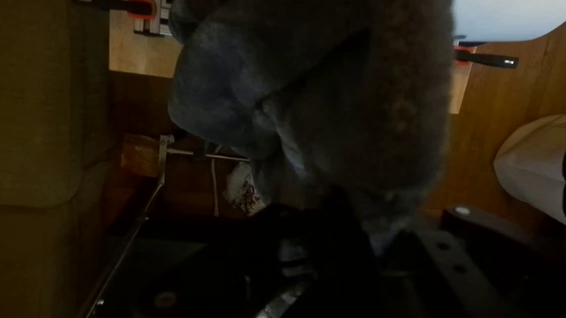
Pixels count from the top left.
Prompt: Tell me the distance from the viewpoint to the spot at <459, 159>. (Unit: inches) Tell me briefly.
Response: The range from the camera to the spot at <459, 159> is 59.2 in.

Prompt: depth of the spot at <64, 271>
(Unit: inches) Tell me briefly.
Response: From the lens, the spot at <64, 271> is about 42.2 in away.

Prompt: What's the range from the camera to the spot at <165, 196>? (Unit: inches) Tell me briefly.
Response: The camera sees the spot at <165, 196> at a depth of 58.0 in.

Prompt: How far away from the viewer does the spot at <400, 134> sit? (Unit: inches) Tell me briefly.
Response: The distance between the lens and the spot at <400, 134> is 4.0 in.

